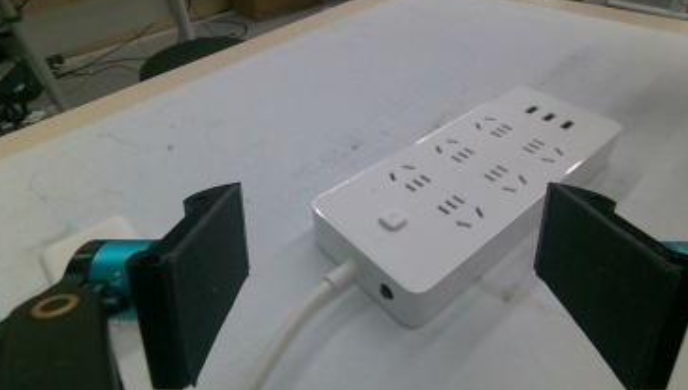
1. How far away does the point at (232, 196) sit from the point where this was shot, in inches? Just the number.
3.8
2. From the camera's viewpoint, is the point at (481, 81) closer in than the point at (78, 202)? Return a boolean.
False
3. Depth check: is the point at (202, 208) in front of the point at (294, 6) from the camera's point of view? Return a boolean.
True
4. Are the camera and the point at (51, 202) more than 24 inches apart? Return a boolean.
False
